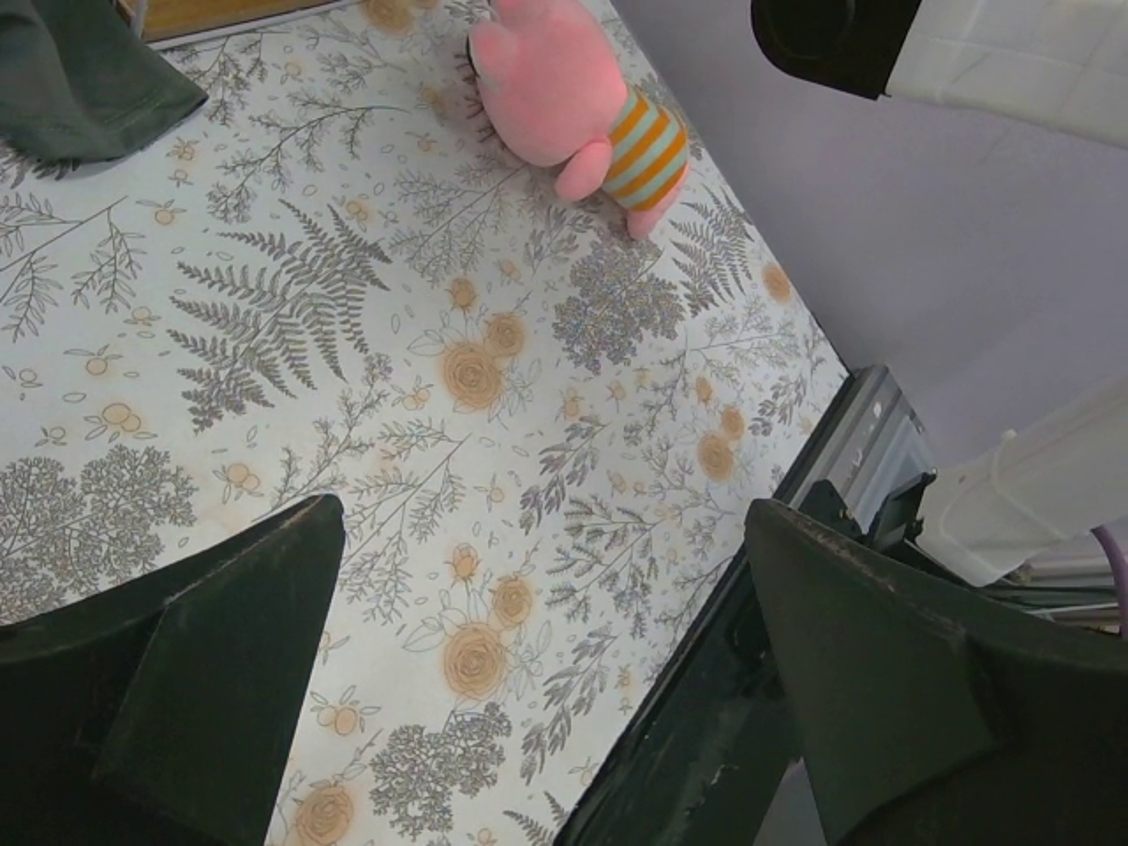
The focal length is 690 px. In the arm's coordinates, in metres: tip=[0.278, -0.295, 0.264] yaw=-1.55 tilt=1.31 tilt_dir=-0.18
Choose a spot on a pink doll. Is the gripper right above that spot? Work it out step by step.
Pink doll: pixel (557, 101)
Going straight down, the gripper lands at: (258, 611)
Gap right in the image ≈ 0.120 m
Gap up in the image ≈ 0.327 m
Image right, in the arm's axes = (cos(yaw), sin(yaw)) = (cos(-1.55), sin(-1.55)) = (0.021, -1.000)
Image up, in the arm's axes = (-sin(yaw), cos(yaw)) = (1.000, 0.021)
Move = gap right × image right + gap up × image up = 0.120 × (0.021, -1.000) + 0.327 × (1.000, 0.021) = (0.330, -0.113) m
Goal = tip + move = (0.278, -0.295) + (0.330, -0.113) = (0.608, -0.408) m
Distance to move = √(0.330² + (-0.113)²) = 0.349 m
Lined up (within 0.02 m)? 0.349 ≥ 0.02, so no
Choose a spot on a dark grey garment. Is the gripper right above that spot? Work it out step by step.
Dark grey garment: pixel (89, 96)
Going straight down, the gripper lands at: (258, 611)
Gap right in the image ≈ -0.122 m
Gap up in the image ≈ 0.241 m
Image right, in the arm's axes = (cos(yaw), sin(yaw)) = (cos(-1.55), sin(-1.55)) = (0.021, -1.000)
Image up, in the arm's axes = (-sin(yaw), cos(yaw)) = (1.000, 0.021)
Move = gap right × image right + gap up × image up = -0.122 × (0.021, -1.000) + 0.241 × (1.000, 0.021) = (0.238, 0.127) m
Goal = tip + move = (0.278, -0.295) + (0.238, 0.127) = (0.516, -0.168) m
Distance to move = √(0.238² + 0.127²) = 0.270 m
Lined up (within 0.02 m)? 0.270 ≥ 0.02, so no
